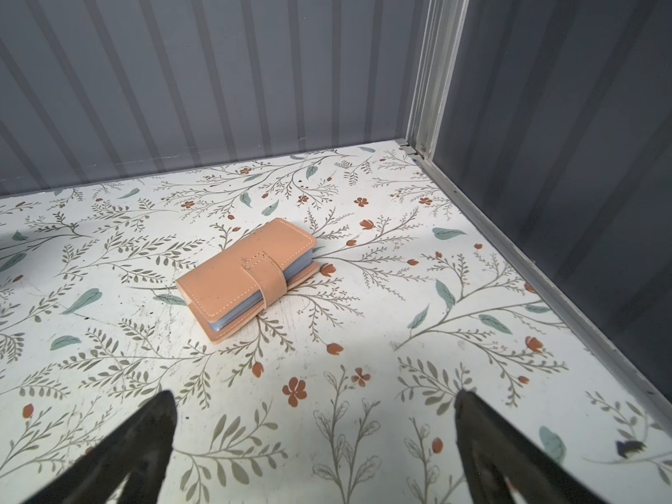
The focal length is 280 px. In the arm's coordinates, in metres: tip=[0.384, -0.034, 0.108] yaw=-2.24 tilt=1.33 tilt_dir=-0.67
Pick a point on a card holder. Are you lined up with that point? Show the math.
Card holder: pixel (246, 274)
Where the gripper would land if it went straight down: (318, 482)
Gap right in the image ≈ -0.053 m
Gap up in the image ≈ 0.115 m
Image right, in the arm's axes = (cos(yaw), sin(yaw)) = (cos(-2.24), sin(-2.24)) = (-0.620, -0.784)
Image up, in the arm's axes = (-sin(yaw), cos(yaw)) = (0.784, -0.620)
Move = gap right × image right + gap up × image up = -0.053 × (-0.620, -0.784) + 0.115 × (0.784, -0.620) = (0.123, -0.030) m
New position = tip + move = (0.384, -0.034) + (0.123, -0.030) = (0.507, -0.064) m
Length of the move = √(0.123² + (-0.030)²) = 0.127 m
Lined up (within 0.02 m)? 0.127 ≥ 0.02, so no
